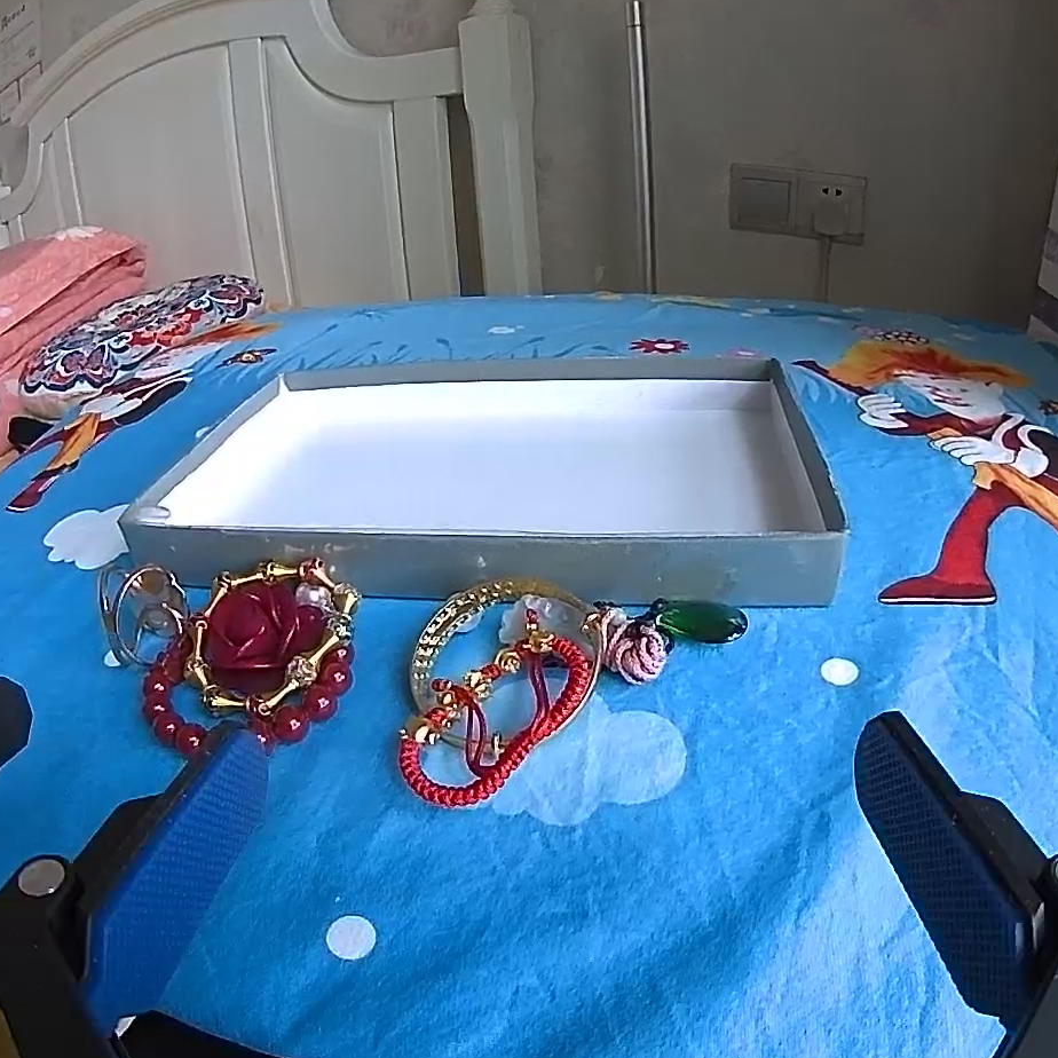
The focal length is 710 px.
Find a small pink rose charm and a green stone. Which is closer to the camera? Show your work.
Small pink rose charm: at (637, 650), depth: about 21.5 cm
Green stone: at (703, 624), depth: about 23.7 cm
Depths: 21.5 < 23.7
Closer to the camera: small pink rose charm
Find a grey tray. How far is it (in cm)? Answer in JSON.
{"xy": [491, 565], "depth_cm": 24.9}
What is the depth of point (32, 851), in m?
0.162
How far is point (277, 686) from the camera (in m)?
0.216
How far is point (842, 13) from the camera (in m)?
0.645
